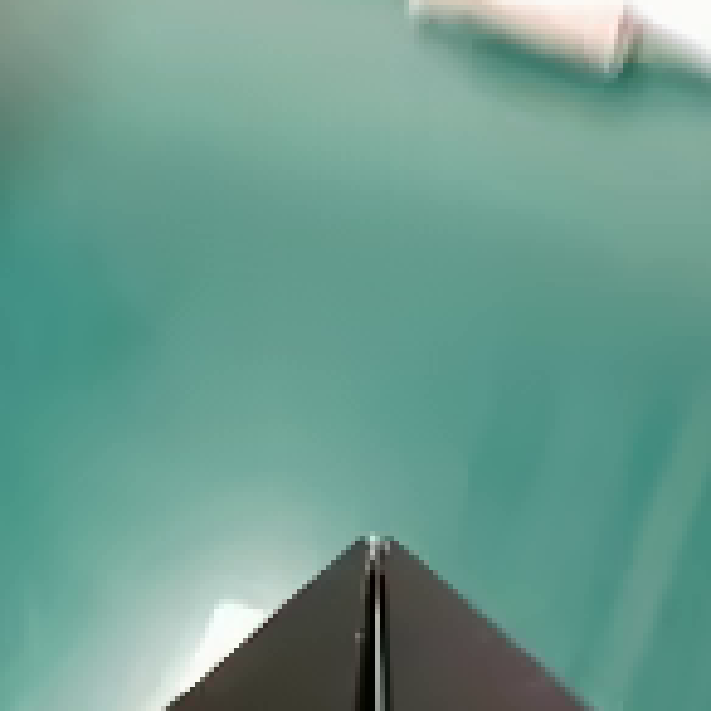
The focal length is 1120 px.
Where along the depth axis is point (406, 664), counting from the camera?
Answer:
Roughly 0.127 metres from the viewpoint.
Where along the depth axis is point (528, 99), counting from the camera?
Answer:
Roughly 0.611 metres from the viewpoint.
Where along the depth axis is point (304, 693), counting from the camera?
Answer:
Roughly 0.114 metres from the viewpoint.
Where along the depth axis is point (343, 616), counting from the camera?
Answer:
Roughly 0.136 metres from the viewpoint.
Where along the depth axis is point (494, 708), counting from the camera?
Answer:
Roughly 0.110 metres from the viewpoint.
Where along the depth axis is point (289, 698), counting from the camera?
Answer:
Roughly 0.113 metres from the viewpoint.
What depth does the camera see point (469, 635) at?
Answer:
I'd estimate 0.130 metres.
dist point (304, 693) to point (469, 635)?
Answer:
Somewhere around 0.025 metres.
